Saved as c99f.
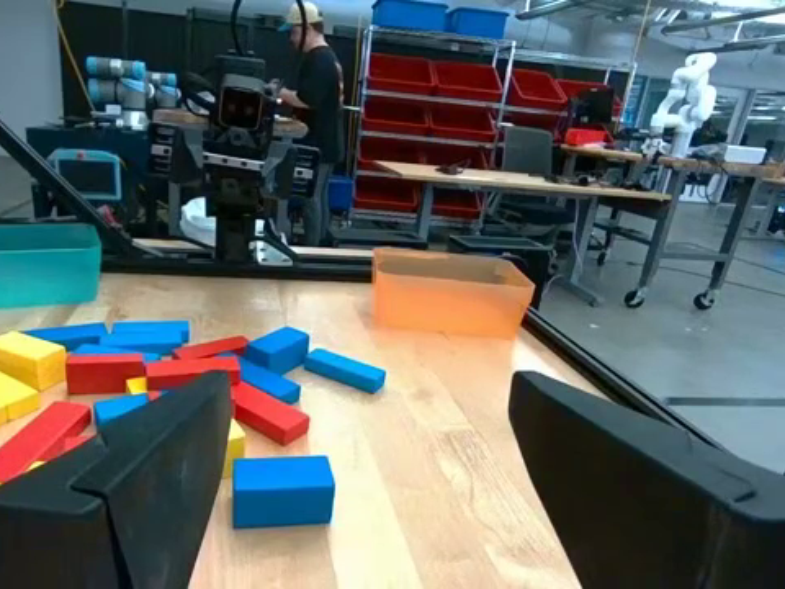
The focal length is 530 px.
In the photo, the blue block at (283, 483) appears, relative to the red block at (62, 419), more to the right.
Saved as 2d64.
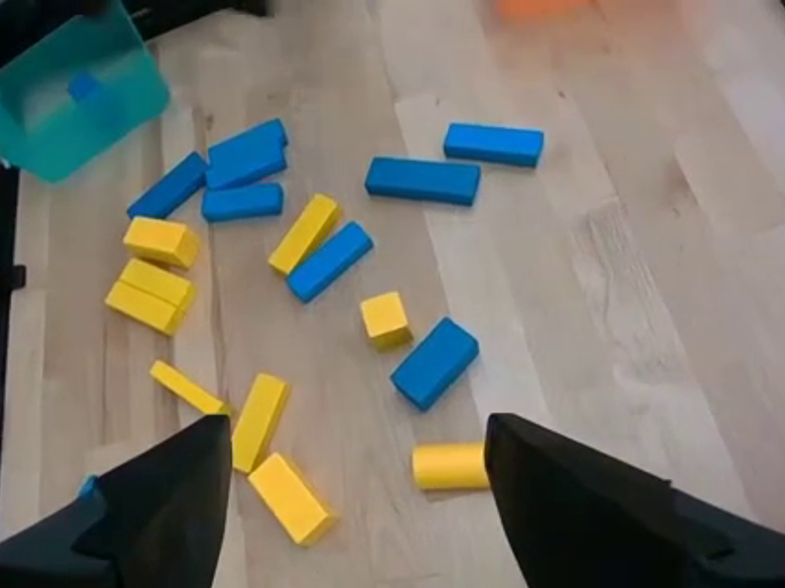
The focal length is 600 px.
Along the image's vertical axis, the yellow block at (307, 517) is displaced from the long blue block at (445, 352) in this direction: down.
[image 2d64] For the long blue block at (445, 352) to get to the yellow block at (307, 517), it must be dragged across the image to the left.
